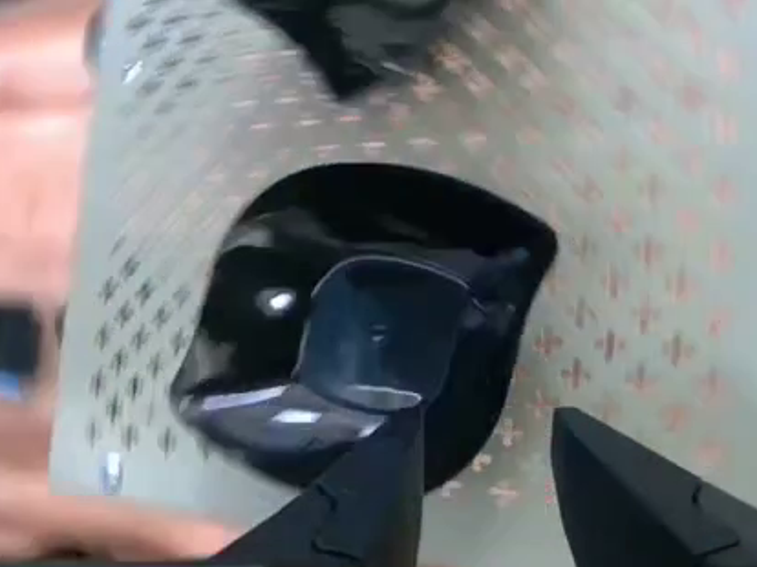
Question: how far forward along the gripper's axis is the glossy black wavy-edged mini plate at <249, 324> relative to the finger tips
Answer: Looks like 0.054 metres.

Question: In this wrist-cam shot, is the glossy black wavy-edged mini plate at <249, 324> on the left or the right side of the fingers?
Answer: For the glossy black wavy-edged mini plate at <249, 324>, it's left.

